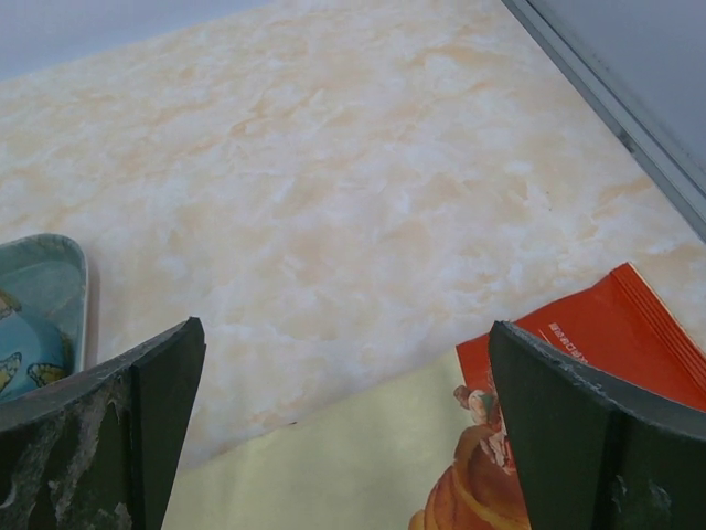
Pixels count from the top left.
Relative to the gripper, how far over to the left or right is the tray seen at (36,265), in inches? Leave out the unit. Use signs: + is right.
-8.4
the depth at the tray seen at (36,265), in inches? Leave out the unit.
12.5
